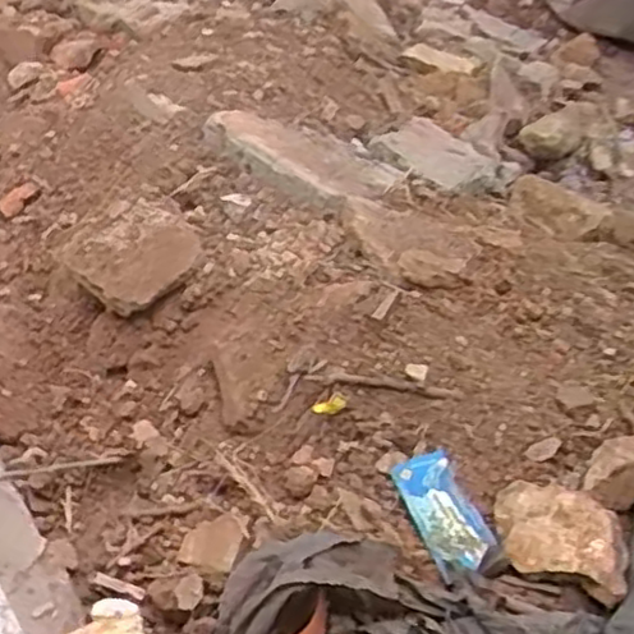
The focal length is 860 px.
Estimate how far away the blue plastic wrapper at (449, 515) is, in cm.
59.5
